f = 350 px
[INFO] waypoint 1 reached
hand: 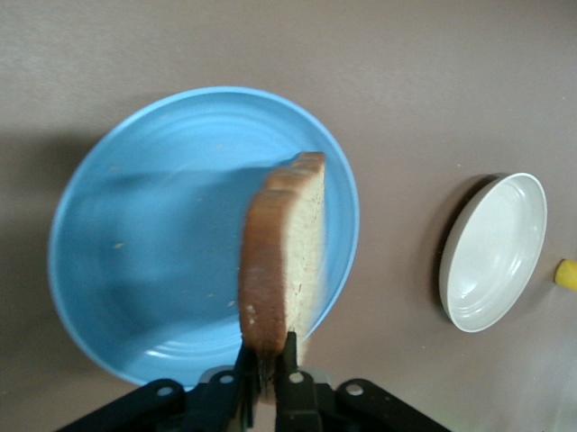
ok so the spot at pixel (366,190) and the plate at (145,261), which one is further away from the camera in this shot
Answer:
spot at pixel (366,190)
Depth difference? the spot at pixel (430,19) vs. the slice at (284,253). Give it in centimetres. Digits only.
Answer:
16.7
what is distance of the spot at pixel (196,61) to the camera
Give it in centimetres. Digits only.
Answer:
20.6
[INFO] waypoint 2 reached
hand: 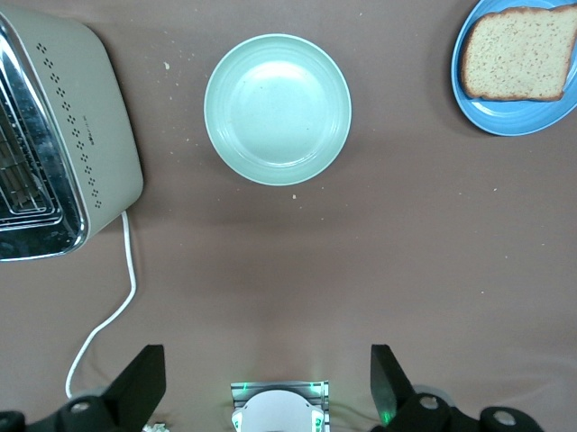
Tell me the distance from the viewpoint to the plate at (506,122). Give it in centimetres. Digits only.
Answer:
48.6
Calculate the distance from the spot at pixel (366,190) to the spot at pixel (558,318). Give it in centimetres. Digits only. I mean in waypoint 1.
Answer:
60.2
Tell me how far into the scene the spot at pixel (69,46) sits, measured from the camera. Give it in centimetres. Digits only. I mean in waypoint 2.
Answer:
37.1
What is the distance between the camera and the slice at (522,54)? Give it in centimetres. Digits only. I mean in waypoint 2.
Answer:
44.4
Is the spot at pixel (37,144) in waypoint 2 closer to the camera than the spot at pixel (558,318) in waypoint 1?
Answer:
yes
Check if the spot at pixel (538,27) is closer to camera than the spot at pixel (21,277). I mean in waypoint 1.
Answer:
no
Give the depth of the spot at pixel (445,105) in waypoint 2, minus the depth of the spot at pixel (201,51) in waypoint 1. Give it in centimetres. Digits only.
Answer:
28.5
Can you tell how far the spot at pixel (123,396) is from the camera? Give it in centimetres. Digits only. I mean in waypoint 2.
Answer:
11.4
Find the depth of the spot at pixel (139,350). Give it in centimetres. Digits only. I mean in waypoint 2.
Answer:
65.9
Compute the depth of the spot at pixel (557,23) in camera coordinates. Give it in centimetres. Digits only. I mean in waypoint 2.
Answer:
43.1
